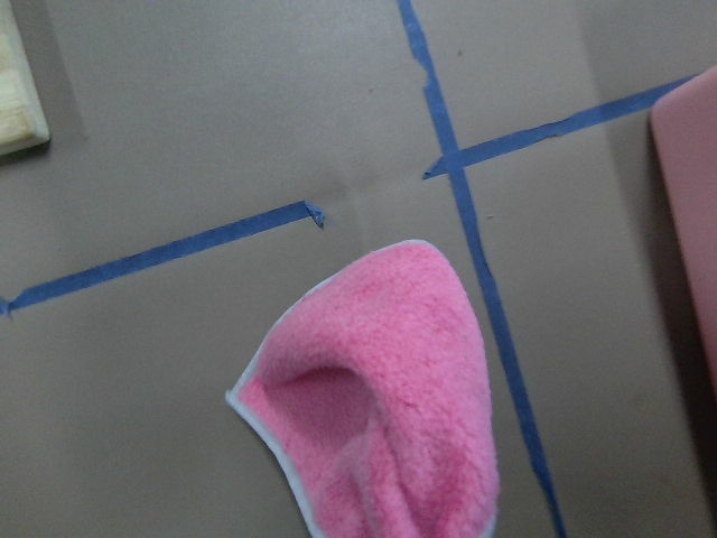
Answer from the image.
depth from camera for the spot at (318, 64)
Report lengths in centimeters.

30.8 cm

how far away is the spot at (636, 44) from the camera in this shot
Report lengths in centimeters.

31.8 cm

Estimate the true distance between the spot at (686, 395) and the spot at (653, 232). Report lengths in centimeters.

10.7 cm

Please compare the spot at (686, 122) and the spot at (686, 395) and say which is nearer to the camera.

the spot at (686, 122)

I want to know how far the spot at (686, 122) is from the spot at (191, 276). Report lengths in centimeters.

28.4 cm

